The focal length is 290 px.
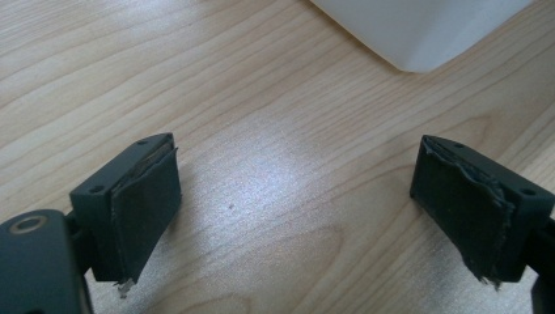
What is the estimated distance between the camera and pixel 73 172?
0.337 ft

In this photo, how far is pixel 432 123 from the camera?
11.6 cm

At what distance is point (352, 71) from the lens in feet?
0.414

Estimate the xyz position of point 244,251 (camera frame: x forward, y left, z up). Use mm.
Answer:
(93, 11, -31)

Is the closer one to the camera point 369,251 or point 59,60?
point 369,251

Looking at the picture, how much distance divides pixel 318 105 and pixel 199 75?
5.3cm

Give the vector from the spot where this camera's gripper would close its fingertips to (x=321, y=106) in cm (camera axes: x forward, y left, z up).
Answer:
(0.6, -0.8, 2.3)

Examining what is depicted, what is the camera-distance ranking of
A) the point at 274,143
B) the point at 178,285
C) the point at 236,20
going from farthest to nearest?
the point at 236,20, the point at 274,143, the point at 178,285

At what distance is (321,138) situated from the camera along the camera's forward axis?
11.2cm

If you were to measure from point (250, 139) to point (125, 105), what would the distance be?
0.054 meters

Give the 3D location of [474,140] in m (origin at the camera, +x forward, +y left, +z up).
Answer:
(0.114, -0.079, 0.007)

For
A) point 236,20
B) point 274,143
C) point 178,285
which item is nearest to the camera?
point 178,285

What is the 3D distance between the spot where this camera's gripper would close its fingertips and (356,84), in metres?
0.043

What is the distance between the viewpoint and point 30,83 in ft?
0.387

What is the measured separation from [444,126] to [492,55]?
0.051 metres

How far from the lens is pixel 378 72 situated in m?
0.126

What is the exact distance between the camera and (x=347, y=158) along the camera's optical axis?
108 mm

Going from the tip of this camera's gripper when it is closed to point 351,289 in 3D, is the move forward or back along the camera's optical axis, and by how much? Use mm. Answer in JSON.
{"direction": "back", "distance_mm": 22}

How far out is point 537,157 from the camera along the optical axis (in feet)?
0.366

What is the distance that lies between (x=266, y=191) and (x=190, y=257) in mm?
33

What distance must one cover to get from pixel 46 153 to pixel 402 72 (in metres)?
0.149

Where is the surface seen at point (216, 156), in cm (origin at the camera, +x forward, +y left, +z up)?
(10.7, 2.3, 0.0)

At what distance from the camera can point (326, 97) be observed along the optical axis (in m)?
0.120

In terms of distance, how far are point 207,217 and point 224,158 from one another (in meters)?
0.023

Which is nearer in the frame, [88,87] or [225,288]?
[225,288]

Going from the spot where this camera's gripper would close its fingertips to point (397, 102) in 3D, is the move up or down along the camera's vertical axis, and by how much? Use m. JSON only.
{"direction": "up", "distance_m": 0.025}

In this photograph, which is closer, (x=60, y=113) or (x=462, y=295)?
(x=462, y=295)
